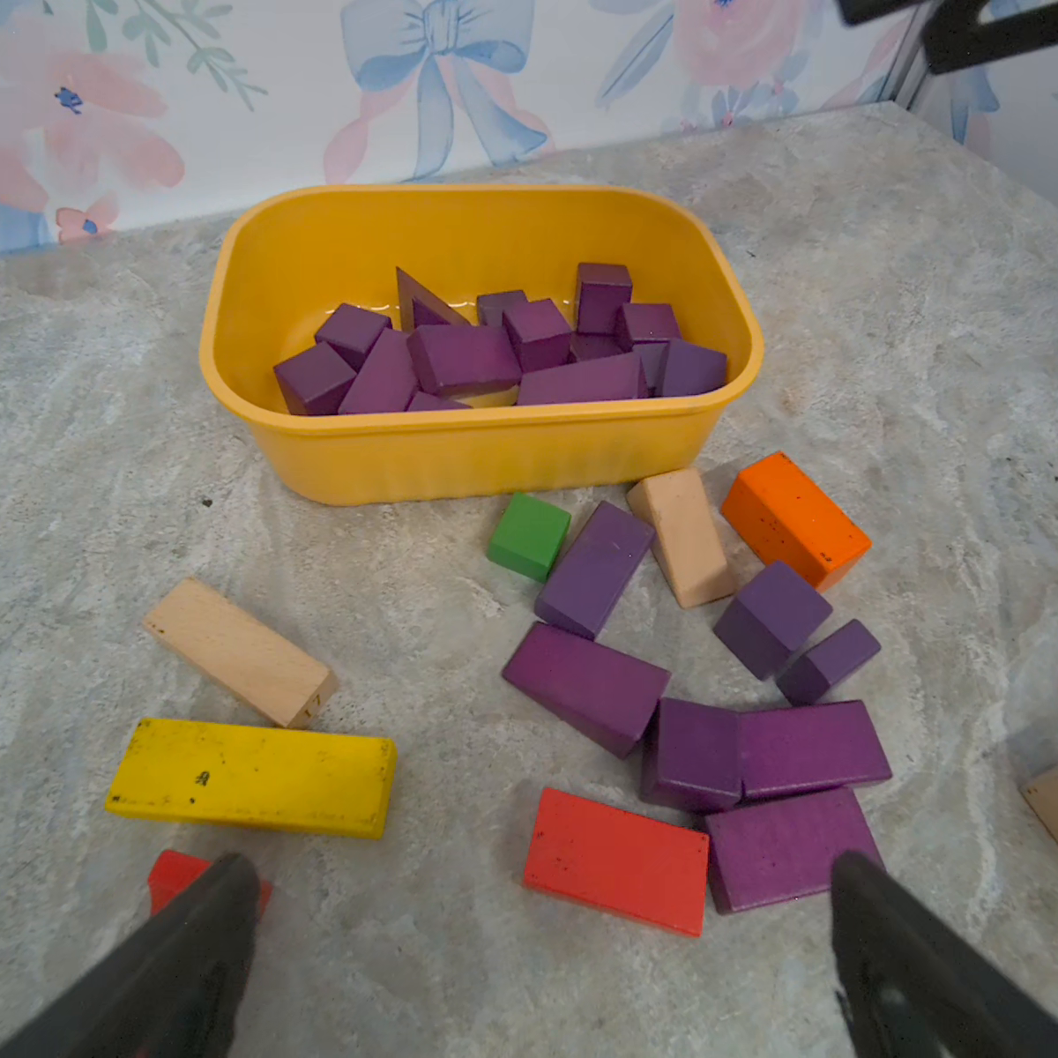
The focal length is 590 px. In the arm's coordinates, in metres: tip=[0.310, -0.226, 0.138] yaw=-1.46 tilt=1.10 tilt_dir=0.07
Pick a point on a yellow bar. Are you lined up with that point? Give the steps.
Yellow bar: pixel (251, 778)
Going straight down, the gripper lands at: (519, 937)
Error right in the picture ≈ -0.093 m
Error up in the picture ≈ 0.043 m
Picture right, in the arm's axes = (cos(yaw), sin(yaw)) = (cos(-1.46), sin(-1.46)) = (0.111, -0.994)
Picture up, in the arm's axes = (-sin(yaw), cos(yaw)) = (0.994, 0.111)
Move = error right × picture right + error up × picture up = -0.093 × (0.111, -0.994) + 0.043 × (0.994, 0.111) = (0.032, 0.097) m
Target = tip + move = (0.310, -0.226) + (0.032, 0.097) = (0.342, -0.129) m
Length of the move = √(0.032² + 0.097²) = 0.102 m
Lined up (within 0.02 m)? 0.102 ≥ 0.02, so no
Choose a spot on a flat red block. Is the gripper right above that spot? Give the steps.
Flat red block: pixel (613, 861)
Going straight down, the gripper lands at: (519, 937)
Error right in the picture ≈ 0.031 m
Error up in the picture ≈ 0.020 m
Picture right, in the arm's axes = (cos(yaw), sin(yaw)) = (cos(-1.46), sin(-1.46)) = (0.111, -0.994)
Picture up, in the arm's axes = (-sin(yaw), cos(yaw)) = (0.994, 0.111)
Move = error right × picture right + error up × picture up = 0.031 × (0.111, -0.994) + 0.020 × (0.994, 0.111) = (0.023, -0.029) m
Target = tip + move = (0.310, -0.226) + (0.023, -0.029) = (0.333, -0.255) m
Length of the move = √(0.023² + (-0.029)²) = 0.037 m
Lined up (within 0.02 m)? 0.037 ≥ 0.02, so no
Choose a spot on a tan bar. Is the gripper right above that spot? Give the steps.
Tan bar: pixel (683, 535)
Going straight down, the gripper lands at: (519, 937)
Error right in the picture ≈ 0.072 m
Error up in the picture ≈ 0.147 m
Picture right, in the arm's axes = (cos(yaw), sin(yaw)) = (cos(-1.46), sin(-1.46)) = (0.111, -0.994)
Picture up, in the arm's axes = (-sin(yaw), cos(yaw)) = (0.994, 0.111)
Move = error right × picture right + error up × picture up = 0.072 × (0.111, -0.994) + 0.147 × (0.994, 0.111) = (0.154, -0.055) m
Target = tip + move = (0.310, -0.226) + (0.154, -0.055) = (0.464, -0.281) m
Length of the move = √(0.154² + (-0.055)²) = 0.164 m
Lined up (within 0.02 m)? 0.164 ≥ 0.02, so no
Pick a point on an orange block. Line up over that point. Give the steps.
Orange block: pixel (793, 522)
Going straight down, the gripper lands at: (519, 937)
Error right in the picture ≈ 0.118 m
Error up in the picture ≈ 0.145 m
Picture right, in the arm's axes = (cos(yaw), sin(yaw)) = (cos(-1.46), sin(-1.46)) = (0.111, -0.994)
Picture up, in the arm's axes = (-sin(yaw), cos(yaw)) = (0.994, 0.111)
Move = error right × picture right + error up × picture up = 0.118 × (0.111, -0.994) + 0.145 × (0.994, 0.111) = (0.157, -0.101) m
Target = tip + move = (0.310, -0.226) + (0.157, -0.101) = (0.467, -0.327) m
Length of the move = √(0.157² + (-0.101)²) = 0.187 m
Lined up to begin with (within 0.02 m)? 0.187 ≥ 0.02, so no
